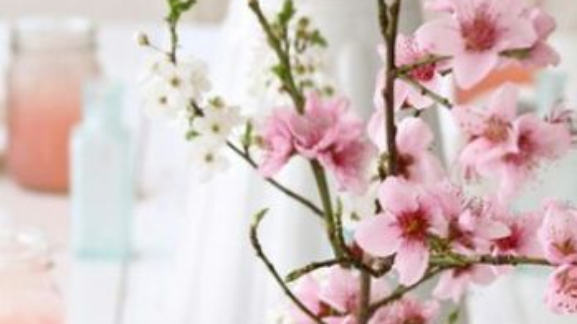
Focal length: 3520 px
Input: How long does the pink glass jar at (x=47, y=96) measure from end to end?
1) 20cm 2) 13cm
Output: 2)
